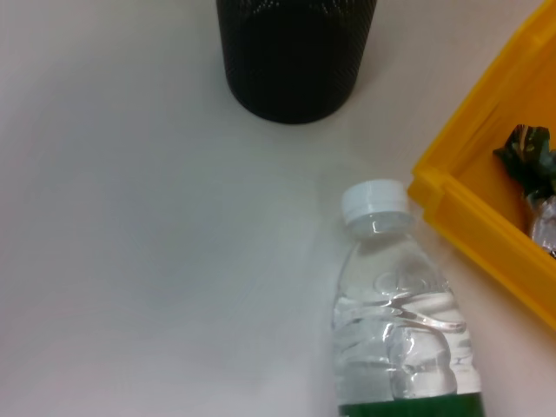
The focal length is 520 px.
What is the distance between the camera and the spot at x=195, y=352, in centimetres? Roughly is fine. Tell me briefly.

Its depth is about 26 cm.

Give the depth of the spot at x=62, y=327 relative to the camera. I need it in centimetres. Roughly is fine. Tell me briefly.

About 26 cm from the camera.

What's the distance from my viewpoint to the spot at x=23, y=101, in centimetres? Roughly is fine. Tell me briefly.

Its depth is about 31 cm.

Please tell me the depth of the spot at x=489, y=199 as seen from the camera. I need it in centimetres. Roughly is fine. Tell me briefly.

The camera is 29 cm from the spot at x=489, y=199.

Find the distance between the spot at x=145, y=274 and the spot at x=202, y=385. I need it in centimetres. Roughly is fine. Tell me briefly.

The distance is about 6 cm.

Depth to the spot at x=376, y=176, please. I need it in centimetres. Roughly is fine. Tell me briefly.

Looks like 30 cm.

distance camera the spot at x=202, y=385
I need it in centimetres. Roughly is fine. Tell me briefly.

25 cm from the camera.

